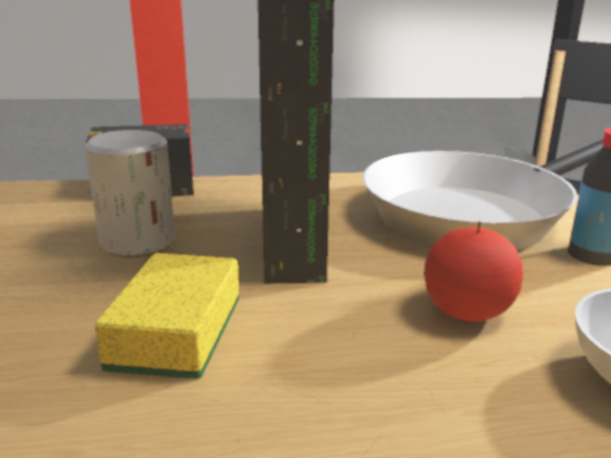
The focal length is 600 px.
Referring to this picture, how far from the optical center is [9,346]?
46.7 cm

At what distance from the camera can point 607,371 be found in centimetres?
39.2

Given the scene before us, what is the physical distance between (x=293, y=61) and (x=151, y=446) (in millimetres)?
295

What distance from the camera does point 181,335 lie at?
41.5 cm

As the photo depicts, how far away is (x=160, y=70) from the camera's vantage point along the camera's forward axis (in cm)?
203.7

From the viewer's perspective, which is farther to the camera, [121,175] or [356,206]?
[356,206]

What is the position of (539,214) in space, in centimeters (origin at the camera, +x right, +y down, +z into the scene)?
(27.8, -1.8, 70.3)

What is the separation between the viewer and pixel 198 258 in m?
0.513

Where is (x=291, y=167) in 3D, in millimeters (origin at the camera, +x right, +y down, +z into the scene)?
(-12, -52, 510)

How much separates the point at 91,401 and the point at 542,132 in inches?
62.89

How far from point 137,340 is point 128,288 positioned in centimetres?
5.8

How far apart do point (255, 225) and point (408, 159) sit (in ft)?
0.760

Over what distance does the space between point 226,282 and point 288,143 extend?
125mm

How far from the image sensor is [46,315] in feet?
1.662

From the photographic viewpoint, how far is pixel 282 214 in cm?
52.7

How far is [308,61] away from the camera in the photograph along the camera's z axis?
1.559 feet

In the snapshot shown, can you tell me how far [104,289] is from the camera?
54.6cm

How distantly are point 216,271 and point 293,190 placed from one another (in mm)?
95

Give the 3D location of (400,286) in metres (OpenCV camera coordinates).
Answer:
(0.087, 0.053, 0.551)
